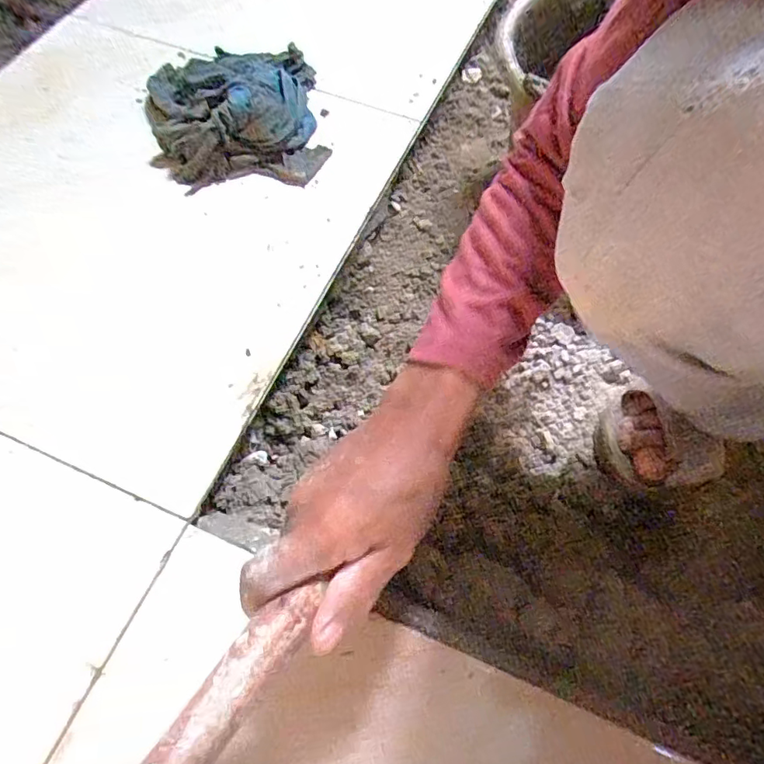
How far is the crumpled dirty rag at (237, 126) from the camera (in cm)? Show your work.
Edges: (146, 117), (315, 118)
Real size ≈ 18.5 cm
Size in pixels = √((315 − 146)² + (118 − 117)²) = 169 px
Focal length ≈ 530 px
Distance from the camera = focal length × real size ÷ size in pixels = 530 × 18.5 ÷ 169 = 58.0 cm
